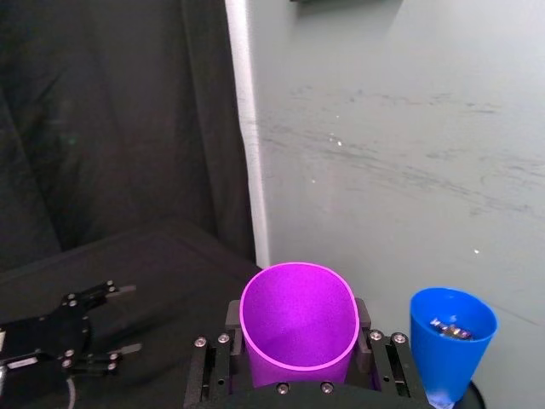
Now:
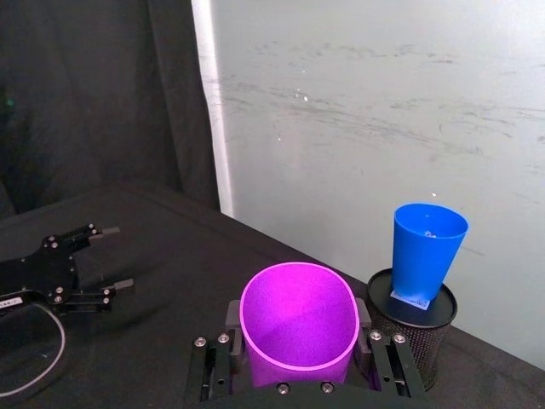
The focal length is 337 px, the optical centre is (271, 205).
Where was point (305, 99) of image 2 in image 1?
[338, 143]
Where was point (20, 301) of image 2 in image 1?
[34, 361]
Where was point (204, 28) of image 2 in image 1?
[243, 73]
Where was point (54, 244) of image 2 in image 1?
[73, 303]
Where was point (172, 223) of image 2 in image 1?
[199, 269]
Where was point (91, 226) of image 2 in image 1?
[110, 283]
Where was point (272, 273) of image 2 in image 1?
moved
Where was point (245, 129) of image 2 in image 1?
[281, 169]
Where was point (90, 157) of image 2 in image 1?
[131, 197]
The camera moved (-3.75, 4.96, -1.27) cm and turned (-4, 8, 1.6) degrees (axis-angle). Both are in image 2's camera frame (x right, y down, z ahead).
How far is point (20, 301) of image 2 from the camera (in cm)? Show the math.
In image 1: (34, 361)
Lens distortion: small
With the camera's turn undone = (34, 361) rotated by (4, -8, -1.6) degrees = (-30, 357)
Disparity in y = 357 - 301 = 56 px
Pixels from centre = 357 - 205 = 152 px
Depth = (focal length * move down - pixels from centre * move ahead) / disparity = (337 * 4.96 - 152 * (-1.27)) / 56 = (1671.52 - (-193.04)) / 56 = 1864.56 / 56 = 33.3 cm
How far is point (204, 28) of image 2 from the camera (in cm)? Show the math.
In image 1: (243, 73)
Lens distortion: small
With the camera's turn undone = (243, 73) rotated by (4, -8, -1.6) degrees = (189, 43)
Disparity in x = 189 - 204 = -15 px
Pixels from centre = 189 - 271 = -82 px
Depth = (focal length * move right - pixels from centre * move ahead) / disparity = (337 * (-3.75) - (-82) * (-1.27)) / (-15) = (-1263.75 - 104.14) / (-15) = -1367.89 / (-15) = 91.2 cm
